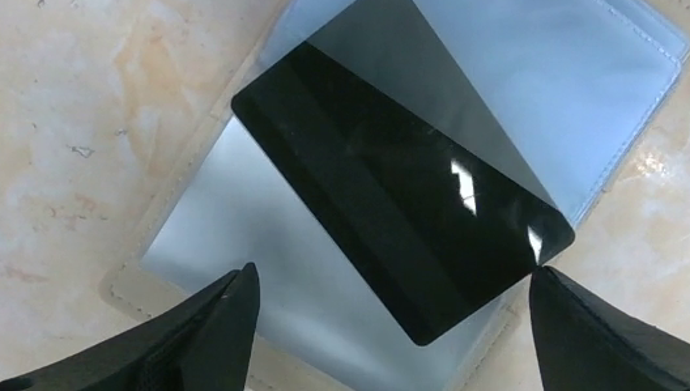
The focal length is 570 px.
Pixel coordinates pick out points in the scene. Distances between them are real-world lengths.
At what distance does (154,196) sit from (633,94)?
13.4cm

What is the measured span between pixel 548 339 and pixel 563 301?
0.016 m

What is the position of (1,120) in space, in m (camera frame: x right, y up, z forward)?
(-0.093, 0.020, 0.161)

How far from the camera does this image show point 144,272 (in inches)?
6.45

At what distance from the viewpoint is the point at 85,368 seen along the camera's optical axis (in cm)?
8.5

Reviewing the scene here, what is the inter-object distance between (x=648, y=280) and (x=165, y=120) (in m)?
0.147

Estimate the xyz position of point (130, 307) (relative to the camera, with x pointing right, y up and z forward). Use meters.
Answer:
(-0.061, -0.032, 0.165)

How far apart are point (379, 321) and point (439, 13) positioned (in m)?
0.087

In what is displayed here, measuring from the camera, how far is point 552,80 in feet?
0.481

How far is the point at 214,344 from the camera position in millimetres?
115

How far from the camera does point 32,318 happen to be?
0.544ft

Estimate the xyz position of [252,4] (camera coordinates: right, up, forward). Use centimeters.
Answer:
(-2.5, 5.2, 15.7)

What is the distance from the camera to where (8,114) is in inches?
6.34

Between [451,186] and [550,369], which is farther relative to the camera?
[451,186]

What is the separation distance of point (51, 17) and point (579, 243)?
160 mm

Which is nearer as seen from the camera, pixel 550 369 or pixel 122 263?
pixel 550 369

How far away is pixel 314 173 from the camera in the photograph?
15.0 centimetres

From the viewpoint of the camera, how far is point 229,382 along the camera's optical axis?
0.124m

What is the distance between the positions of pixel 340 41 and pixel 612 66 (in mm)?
73

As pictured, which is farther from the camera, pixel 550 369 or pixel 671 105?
pixel 671 105

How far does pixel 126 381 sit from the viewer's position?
0.262 feet
